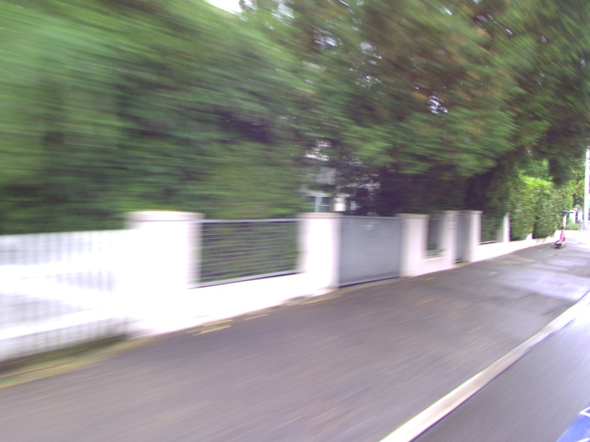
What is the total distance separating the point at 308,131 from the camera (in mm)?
5928

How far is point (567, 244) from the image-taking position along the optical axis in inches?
618

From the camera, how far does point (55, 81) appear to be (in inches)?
119

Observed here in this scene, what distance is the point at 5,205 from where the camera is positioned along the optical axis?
6.76 metres

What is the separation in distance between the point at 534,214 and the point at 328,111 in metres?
10.7

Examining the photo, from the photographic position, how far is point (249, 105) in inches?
186

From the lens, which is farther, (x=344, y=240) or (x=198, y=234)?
(x=344, y=240)

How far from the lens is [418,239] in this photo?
837cm

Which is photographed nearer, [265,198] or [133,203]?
[133,203]

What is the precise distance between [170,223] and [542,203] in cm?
1383

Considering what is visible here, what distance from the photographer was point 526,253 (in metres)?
12.3

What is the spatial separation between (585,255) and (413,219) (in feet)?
24.5

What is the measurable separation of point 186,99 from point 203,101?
20 cm

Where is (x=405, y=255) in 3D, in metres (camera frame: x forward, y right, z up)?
(8.31, 2.10, -0.64)

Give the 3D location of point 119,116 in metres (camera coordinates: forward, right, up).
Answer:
(4.04, -1.76, 1.01)

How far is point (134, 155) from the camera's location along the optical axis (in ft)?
13.7

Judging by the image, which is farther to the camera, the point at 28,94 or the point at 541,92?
the point at 541,92

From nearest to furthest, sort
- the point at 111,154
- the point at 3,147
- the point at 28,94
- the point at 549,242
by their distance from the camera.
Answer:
the point at 28,94, the point at 111,154, the point at 3,147, the point at 549,242

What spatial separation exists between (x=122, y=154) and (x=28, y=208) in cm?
410

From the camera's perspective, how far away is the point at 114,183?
430 centimetres

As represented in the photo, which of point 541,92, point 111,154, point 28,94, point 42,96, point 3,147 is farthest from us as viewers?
point 541,92

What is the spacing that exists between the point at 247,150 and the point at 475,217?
7473 mm

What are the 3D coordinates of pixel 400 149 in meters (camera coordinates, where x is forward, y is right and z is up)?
(6.42, 1.56, 1.04)
